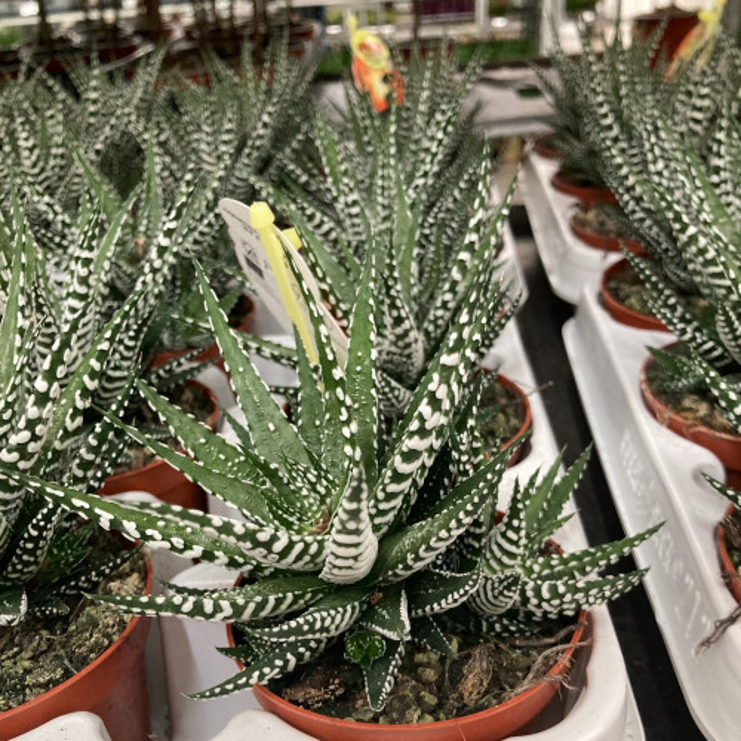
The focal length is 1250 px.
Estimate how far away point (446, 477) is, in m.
0.370
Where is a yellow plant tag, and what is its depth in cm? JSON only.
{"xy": [277, 273], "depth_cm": 38.4}
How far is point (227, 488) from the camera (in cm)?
35.1
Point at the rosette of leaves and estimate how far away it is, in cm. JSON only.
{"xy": [399, 246], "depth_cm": 45.8}
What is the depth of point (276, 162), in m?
0.616
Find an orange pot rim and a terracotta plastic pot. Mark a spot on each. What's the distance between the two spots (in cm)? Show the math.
Orange pot rim: at (437, 725), depth ~ 33.9 cm
Terracotta plastic pot: at (165, 474), depth ~ 46.4 cm
Difference across the image ~ 11.1 cm
Depth difference = 46.4 - 33.9 = 12.5 cm
Distance = sqrt(difference across the image**2 + depth difference**2) = sqrt(11.1**2 + 12.5**2) = 16.7 cm
